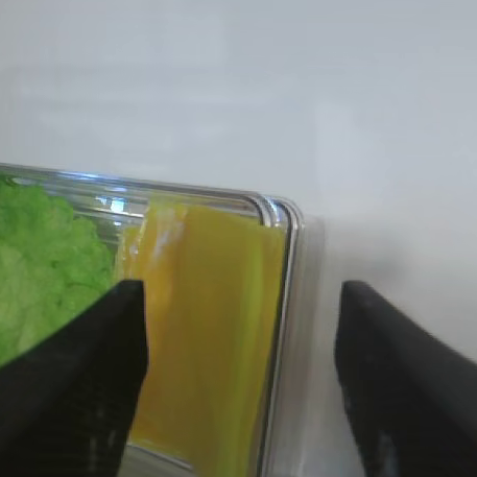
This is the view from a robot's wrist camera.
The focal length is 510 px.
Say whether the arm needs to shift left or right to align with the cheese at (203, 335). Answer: left
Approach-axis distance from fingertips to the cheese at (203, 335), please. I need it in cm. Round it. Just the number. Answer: 4
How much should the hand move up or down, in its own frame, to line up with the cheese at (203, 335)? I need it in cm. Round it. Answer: down 4
